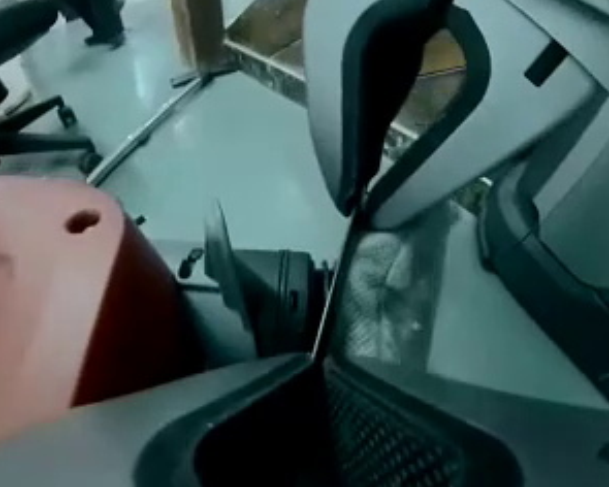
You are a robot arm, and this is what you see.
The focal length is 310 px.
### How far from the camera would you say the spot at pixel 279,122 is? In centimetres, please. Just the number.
94.4

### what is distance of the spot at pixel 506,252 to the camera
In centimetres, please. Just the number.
56.5

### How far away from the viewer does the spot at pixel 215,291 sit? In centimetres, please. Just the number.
13.3

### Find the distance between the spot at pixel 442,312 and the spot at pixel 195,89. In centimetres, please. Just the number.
110.6

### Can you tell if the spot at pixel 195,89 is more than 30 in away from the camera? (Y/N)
Y

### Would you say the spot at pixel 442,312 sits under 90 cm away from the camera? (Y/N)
Y

